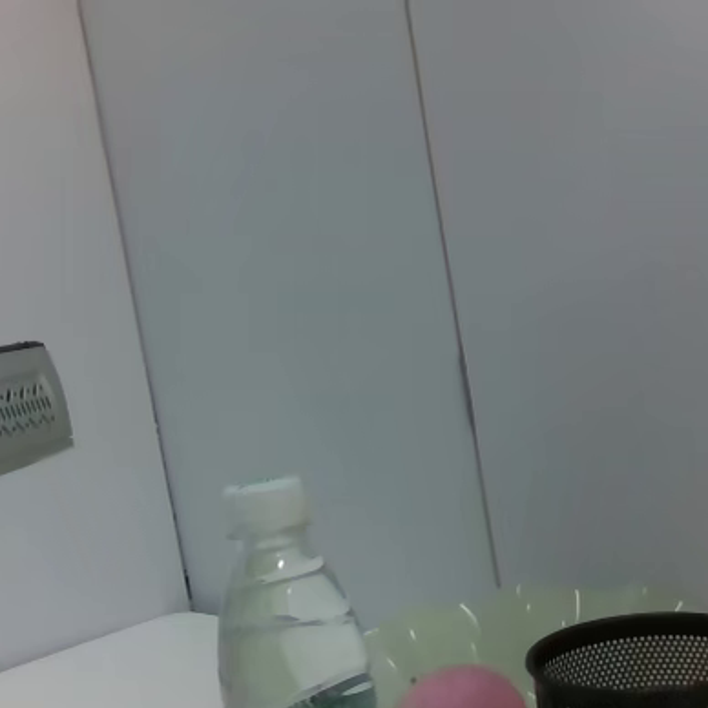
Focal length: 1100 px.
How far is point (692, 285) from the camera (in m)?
0.554
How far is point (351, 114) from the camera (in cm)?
72.2
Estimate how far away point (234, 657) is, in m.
0.422
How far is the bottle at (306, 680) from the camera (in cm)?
41.6
